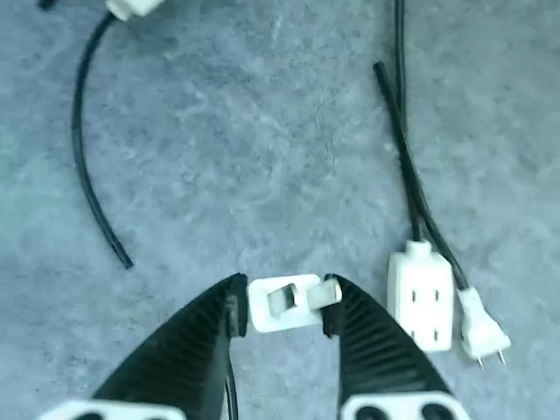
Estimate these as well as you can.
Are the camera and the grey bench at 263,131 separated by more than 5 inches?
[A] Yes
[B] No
[A] Yes
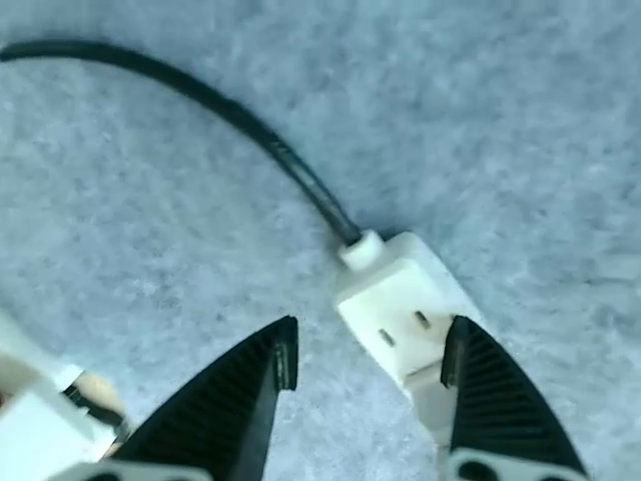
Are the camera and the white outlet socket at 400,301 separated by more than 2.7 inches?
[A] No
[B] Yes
[B] Yes
